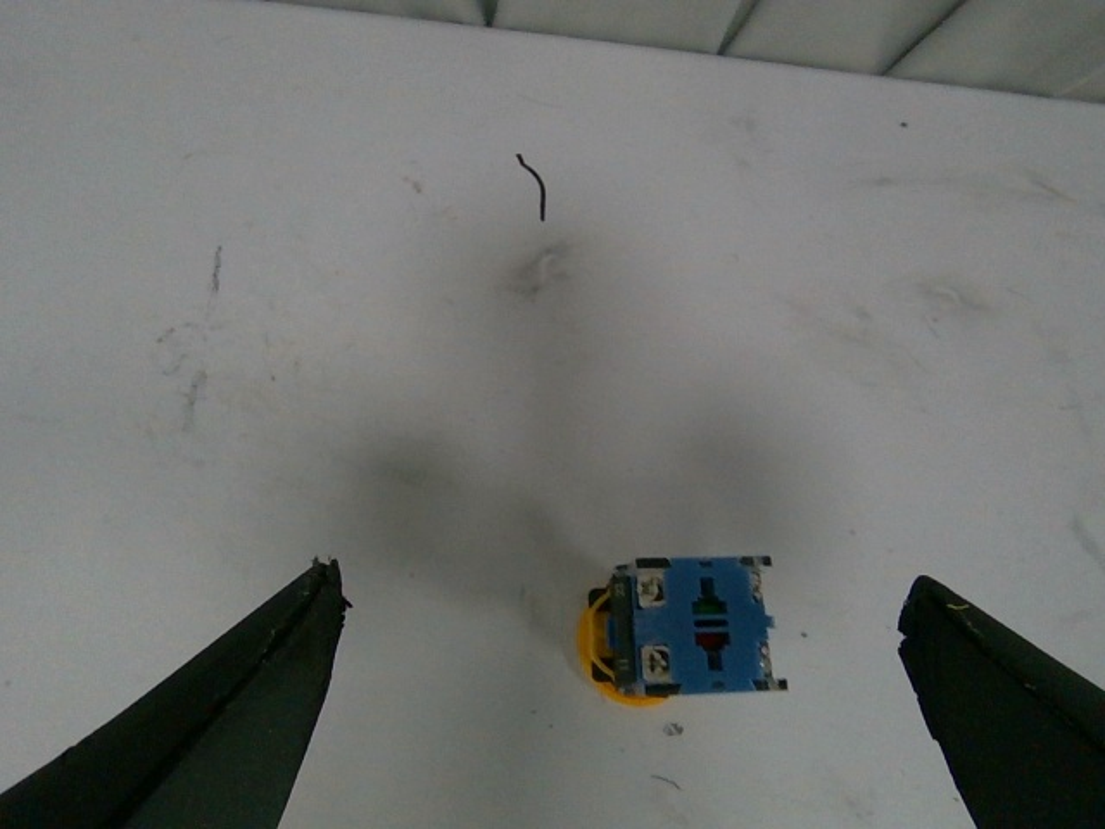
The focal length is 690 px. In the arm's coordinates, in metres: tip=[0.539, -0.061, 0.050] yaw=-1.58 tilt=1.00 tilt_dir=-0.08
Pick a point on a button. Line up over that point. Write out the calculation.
Button: pixel (691, 626)
Going straight down, the gripper lands at: (525, 673)
Offset right in the image ≈ 0.028 m
Offset up in the image ≈ 0.002 m
Image right, in the arm's axes = (cos(yaw), sin(yaw)) = (cos(-1.58), sin(-1.58)) = (-0.009, -1.000)
Image up, in the arm's axes = (-sin(yaw), cos(yaw)) = (1.000, -0.009)
Move = offset right × image right + offset up × image up = 0.028 × (-0.009, -1.000) + 0.002 × (1.000, -0.009) = (0.002, -0.028) m
New position = tip + move = (0.539, -0.061) + (0.002, -0.028) = (0.541, -0.089) m
Distance to move = √(0.002² + (-0.028)²) = 0.028 m
Lined up before moving (within 0.02 m)? 0.028 ≥ 0.02, so no
